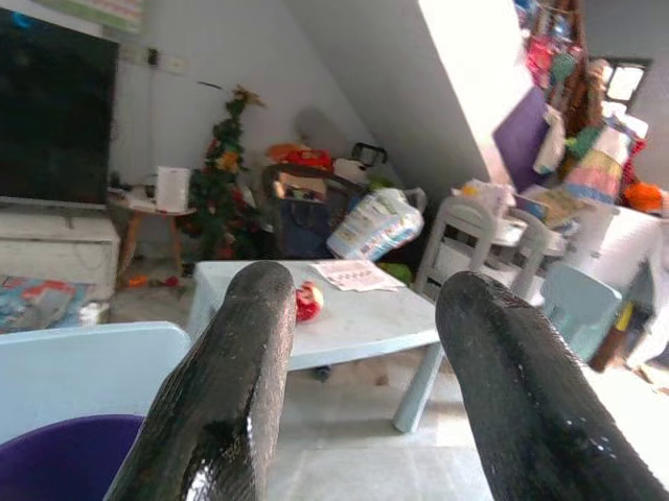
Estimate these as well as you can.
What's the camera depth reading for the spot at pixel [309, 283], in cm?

Approx. 113.5 centimetres

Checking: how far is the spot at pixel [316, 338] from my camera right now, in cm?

Approx. 107.7 centimetres

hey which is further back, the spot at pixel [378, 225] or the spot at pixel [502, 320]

The spot at pixel [378, 225]

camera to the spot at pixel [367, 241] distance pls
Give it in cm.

Approx. 177.2 centimetres

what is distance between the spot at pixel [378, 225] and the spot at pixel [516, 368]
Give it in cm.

Approx. 173.7 centimetres

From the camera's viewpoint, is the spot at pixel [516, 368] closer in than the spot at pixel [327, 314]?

Yep

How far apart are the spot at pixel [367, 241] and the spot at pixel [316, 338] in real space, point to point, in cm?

Approx. 76.2 centimetres

